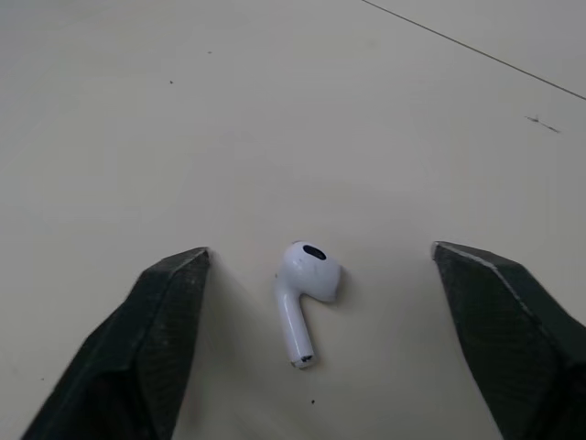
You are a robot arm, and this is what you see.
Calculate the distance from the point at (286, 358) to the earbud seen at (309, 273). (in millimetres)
22mm
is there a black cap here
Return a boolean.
false
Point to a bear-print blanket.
no bear-print blanket in view
